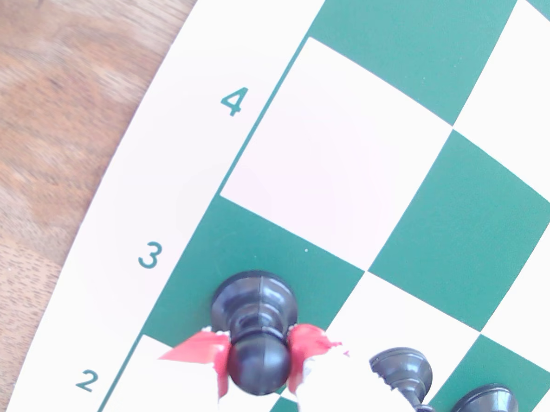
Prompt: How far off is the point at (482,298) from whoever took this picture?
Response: around 5.2 in

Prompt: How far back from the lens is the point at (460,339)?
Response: around 5.3 in

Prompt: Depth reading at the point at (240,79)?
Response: around 4.4 in

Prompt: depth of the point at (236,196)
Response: around 4.7 in

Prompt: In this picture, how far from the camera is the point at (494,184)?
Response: around 4.8 in

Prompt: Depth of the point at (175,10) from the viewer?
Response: around 4.2 in

